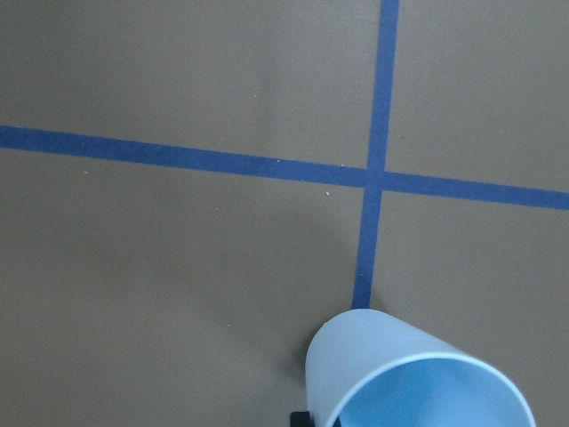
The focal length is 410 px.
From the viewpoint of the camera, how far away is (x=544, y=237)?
0.771ft

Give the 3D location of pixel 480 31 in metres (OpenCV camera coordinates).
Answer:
(0.106, -0.099, 0.222)

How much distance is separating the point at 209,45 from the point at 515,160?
175mm

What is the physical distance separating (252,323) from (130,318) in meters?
0.059

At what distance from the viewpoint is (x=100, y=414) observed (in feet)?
0.651

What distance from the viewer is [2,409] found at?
191 millimetres

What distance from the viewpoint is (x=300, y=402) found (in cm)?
21.5

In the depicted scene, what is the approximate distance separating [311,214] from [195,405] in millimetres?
112

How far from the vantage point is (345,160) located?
21.2 cm

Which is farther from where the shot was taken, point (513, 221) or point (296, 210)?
point (513, 221)

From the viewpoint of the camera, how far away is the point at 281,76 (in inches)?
8.05

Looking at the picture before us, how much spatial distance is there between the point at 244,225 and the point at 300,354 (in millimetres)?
73

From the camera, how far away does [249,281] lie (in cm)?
20.7

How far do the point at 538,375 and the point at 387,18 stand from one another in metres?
0.219

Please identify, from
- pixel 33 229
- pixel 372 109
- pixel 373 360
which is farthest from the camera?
pixel 372 109

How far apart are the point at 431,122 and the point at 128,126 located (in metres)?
0.154

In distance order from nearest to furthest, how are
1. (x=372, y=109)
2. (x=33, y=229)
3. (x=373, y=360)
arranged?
(x=373, y=360) → (x=33, y=229) → (x=372, y=109)

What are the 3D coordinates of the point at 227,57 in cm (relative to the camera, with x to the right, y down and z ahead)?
(-2.8, -7.6, 19.9)

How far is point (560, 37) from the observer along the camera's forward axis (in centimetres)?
23.0

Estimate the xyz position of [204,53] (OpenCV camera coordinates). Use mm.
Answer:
(-39, -77, 198)

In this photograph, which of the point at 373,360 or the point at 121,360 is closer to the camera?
the point at 373,360

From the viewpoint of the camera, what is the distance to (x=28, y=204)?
188 millimetres

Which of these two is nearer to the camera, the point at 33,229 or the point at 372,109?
the point at 33,229
